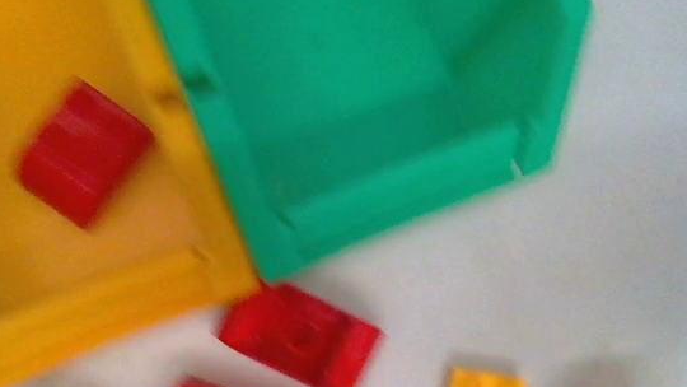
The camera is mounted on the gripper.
Q1. Measured from the small red plastic brick at (87, 148), is the orange open-top plastic bin at (19, 289) up or down in the camera frame?
A1. Down.

Q2. Which way, right or left, should the small red plastic brick at (87, 148) be shifted to be centred horizontally in the image?
A2. Right.

